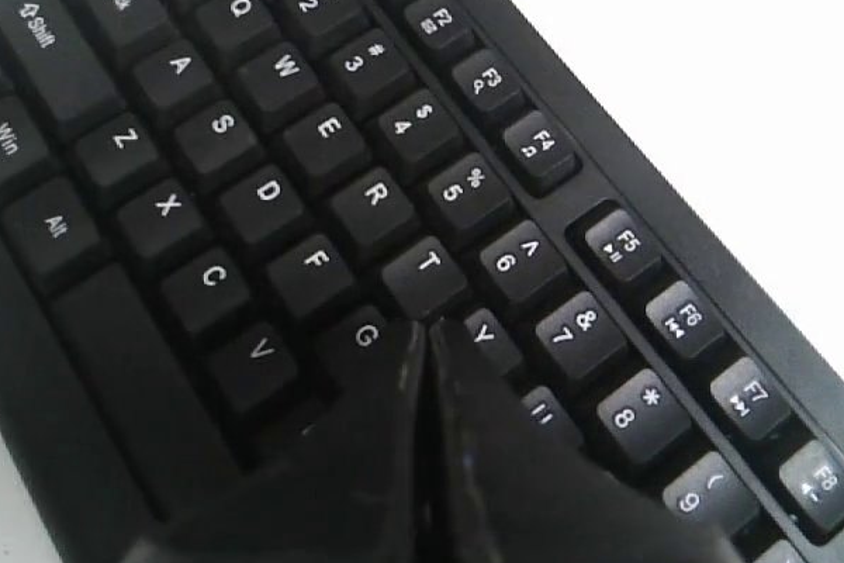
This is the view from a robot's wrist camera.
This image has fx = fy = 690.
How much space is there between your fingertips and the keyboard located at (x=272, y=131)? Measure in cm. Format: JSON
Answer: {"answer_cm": 7.1}
